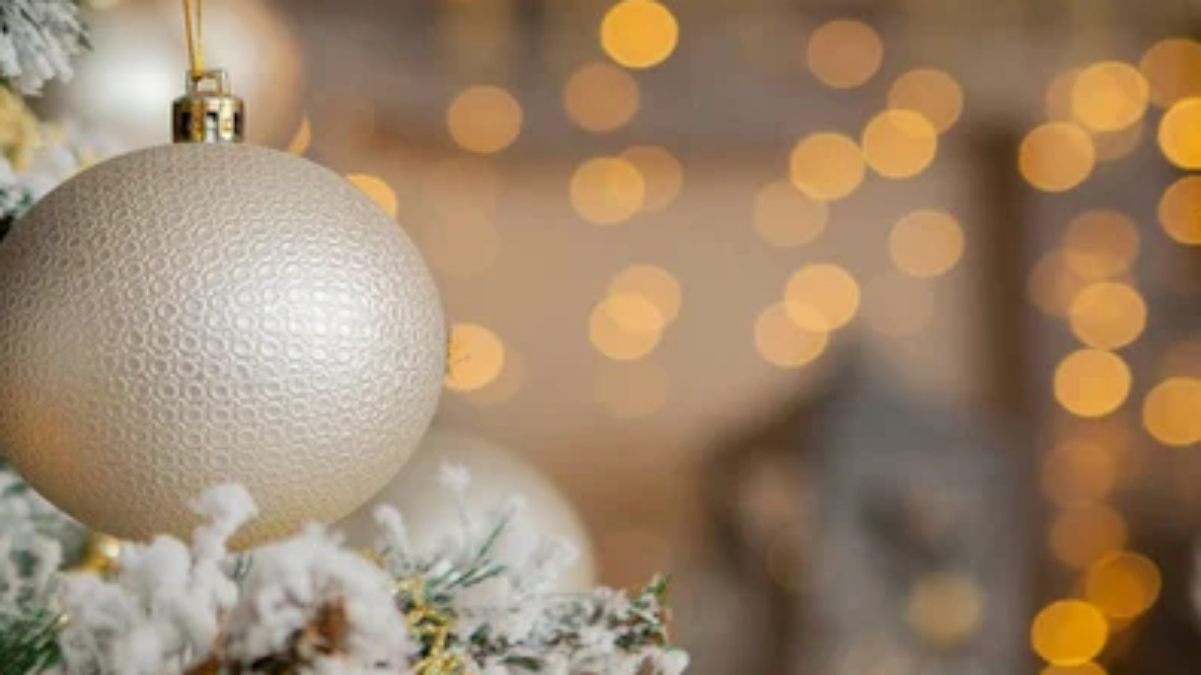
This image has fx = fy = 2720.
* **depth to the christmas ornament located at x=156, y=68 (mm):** 709
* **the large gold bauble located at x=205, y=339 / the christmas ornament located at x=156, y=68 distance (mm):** 298
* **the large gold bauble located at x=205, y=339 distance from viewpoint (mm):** 416
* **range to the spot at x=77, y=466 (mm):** 420
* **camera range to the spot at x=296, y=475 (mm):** 419
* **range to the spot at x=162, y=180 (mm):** 426
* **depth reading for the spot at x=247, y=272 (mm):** 417
